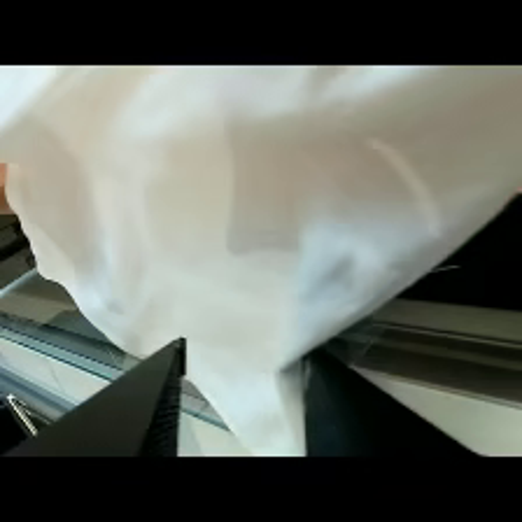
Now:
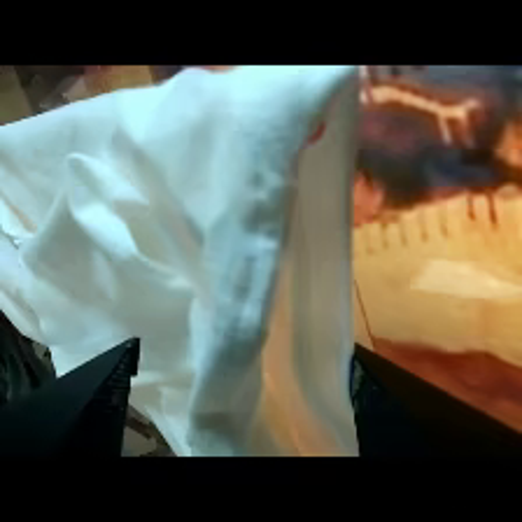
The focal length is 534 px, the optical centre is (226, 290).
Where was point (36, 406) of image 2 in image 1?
on the gripper
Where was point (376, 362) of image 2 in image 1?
on the gripper
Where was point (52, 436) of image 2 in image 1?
on the gripper
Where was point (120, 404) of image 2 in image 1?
on the gripper
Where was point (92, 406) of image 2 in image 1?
on the gripper
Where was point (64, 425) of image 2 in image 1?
on the gripper
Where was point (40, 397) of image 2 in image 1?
on the gripper
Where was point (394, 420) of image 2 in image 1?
on the gripper
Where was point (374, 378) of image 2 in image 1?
on the gripper
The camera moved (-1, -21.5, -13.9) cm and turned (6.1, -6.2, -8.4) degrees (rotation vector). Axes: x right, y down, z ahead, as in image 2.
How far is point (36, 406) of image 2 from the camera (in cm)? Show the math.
In image 1: it moves with the camera, so can't triangulate
Estimated depth ≈ 11.7 cm
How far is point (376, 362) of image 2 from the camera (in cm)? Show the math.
In image 1: it moves with the camera, so can't triangulate
Estimated depth ≈ 14.6 cm
